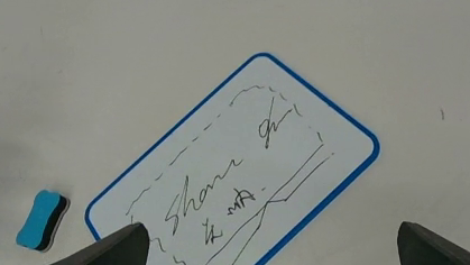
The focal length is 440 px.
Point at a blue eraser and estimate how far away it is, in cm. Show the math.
Position in the image: (35, 236)
Opposite edges: (30, 247), (55, 193)
Apparent size = √((55 - 30)² + (247 - 193)²) = 60 px
Real size ≈ 6.8 cm
Distance from the camera = focal length · real size / apparent size = 440 · 6.8 / 60 = 49.9 cm
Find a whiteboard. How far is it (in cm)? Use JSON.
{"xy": [265, 152], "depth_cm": 47.5}
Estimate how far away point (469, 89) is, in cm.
43.2
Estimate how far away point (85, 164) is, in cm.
55.5
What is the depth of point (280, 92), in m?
0.501
